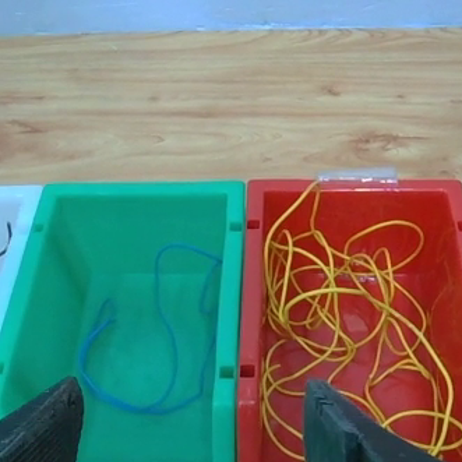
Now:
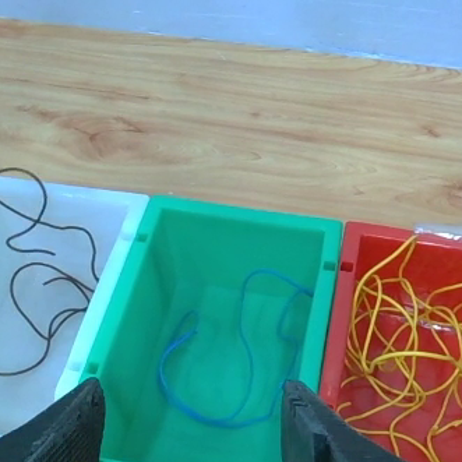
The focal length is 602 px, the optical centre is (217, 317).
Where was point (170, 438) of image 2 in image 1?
[101, 432]
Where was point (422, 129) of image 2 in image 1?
[321, 89]
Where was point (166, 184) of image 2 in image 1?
[68, 179]
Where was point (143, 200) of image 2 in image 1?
[36, 190]
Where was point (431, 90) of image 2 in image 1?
[326, 51]
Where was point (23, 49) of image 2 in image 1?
out of view
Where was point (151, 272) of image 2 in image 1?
[55, 264]
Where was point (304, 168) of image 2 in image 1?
[209, 143]
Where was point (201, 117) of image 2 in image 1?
[99, 109]
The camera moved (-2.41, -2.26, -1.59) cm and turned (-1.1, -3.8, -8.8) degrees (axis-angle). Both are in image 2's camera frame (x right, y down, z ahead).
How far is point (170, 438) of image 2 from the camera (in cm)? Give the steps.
In image 1: (101, 432)
Lens distortion: small
Without the rotation = (101, 432) rotated by (1.1, 3.8, 8.8) degrees = (127, 403)
Parallax in x = 127 - 170 = -43 px
Pixels from centre = 127 - 217 = -90 px
Depth = (focal length * move right - pixels from centre * move ahead) / parallax = (602 * (-2.41) - (-90) * (-1.59)) / (-43) = (-1450.82 - 143.1) / (-43) = -1593.92 / (-43) = 37.1 cm
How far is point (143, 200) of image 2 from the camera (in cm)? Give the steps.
In image 1: (36, 190)
Lens distortion: small
Without the rotation = (36, 190) rotated by (1.1, 3.8, 8.8) degrees = (100, 157)
Parallax in x = 100 - 143 = -43 px
Pixels from centre = 100 - 217 = -117 px
Depth = (focal length * move right - pixels from centre * move ahead) / parallax = (602 * (-2.41) - (-117) * (-1.59)) / (-43) = (-1450.82 - 186.03) / (-43) = -1636.85 / (-43) = 38.1 cm
